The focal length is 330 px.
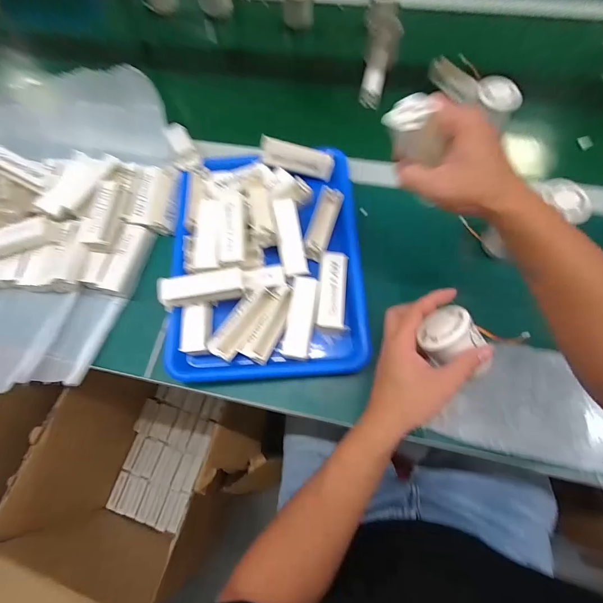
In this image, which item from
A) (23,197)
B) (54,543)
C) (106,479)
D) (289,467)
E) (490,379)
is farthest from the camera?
(106,479)

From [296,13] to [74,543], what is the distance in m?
1.33

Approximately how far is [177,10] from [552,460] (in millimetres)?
1001

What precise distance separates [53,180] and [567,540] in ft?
4.00

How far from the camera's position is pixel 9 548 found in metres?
0.70

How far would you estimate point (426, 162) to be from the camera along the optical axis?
0.29m

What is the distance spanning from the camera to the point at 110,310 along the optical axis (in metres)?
0.46

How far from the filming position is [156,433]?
1.04 meters

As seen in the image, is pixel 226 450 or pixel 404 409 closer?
pixel 404 409

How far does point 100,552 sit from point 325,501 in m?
0.95

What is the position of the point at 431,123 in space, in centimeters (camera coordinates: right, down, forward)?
(10.8, -14.8, 27.5)

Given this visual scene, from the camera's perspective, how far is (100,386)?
0.88 m

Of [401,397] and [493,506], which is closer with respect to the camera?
[401,397]

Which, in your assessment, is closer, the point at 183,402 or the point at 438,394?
the point at 438,394

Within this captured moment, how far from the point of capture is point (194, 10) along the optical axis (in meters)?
0.69

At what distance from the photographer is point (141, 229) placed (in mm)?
483

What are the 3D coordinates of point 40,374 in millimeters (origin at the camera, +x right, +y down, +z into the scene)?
(-336, 94, 428)

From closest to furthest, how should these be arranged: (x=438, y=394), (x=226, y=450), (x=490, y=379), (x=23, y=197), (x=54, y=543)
(x=438, y=394)
(x=490, y=379)
(x=23, y=197)
(x=226, y=450)
(x=54, y=543)

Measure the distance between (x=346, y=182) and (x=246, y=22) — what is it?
1.642 ft

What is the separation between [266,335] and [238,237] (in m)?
0.13

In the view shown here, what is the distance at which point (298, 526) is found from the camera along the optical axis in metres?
0.31

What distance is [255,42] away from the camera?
2.398 feet

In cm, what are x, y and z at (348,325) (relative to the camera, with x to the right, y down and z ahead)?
(6.0, 3.0, 42.3)
